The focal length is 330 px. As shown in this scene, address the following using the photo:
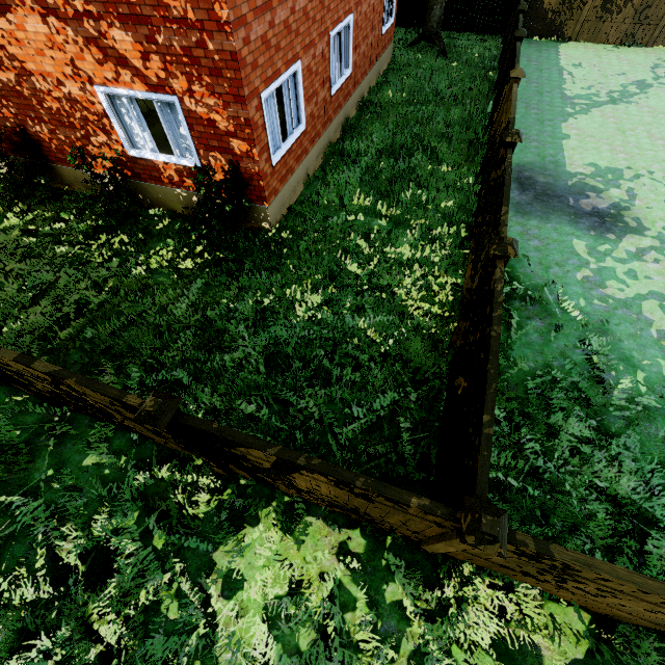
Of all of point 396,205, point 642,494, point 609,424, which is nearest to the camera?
point 642,494

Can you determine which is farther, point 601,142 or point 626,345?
point 601,142

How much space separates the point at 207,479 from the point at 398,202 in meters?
7.80

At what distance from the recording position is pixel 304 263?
25.1 ft

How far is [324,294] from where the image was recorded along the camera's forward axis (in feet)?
23.2

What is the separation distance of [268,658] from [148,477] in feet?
9.30

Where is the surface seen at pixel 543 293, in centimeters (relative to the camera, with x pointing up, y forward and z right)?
(84, 715, 455)

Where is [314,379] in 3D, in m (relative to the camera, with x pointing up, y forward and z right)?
(-0.86, 6.04, -0.33)

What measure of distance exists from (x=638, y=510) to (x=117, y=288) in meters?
10.2

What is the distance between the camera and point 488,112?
40.0 ft

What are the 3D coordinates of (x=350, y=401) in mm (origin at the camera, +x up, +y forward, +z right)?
(-1177, 5664, 310)

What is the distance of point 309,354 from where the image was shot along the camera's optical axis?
20.7ft

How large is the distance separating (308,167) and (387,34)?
9.05 meters

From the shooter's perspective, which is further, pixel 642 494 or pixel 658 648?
pixel 642 494

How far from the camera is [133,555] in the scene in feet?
14.8

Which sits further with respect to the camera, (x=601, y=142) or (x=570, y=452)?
(x=601, y=142)

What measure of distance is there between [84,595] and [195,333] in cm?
417

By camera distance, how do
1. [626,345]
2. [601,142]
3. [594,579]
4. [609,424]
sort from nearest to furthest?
[594,579] < [609,424] < [626,345] < [601,142]

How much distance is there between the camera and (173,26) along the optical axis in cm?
548

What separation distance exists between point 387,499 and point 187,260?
6.96 m

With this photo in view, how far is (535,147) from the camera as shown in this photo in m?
10.7

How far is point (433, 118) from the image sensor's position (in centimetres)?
1134

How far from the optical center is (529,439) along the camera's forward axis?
5.37 meters
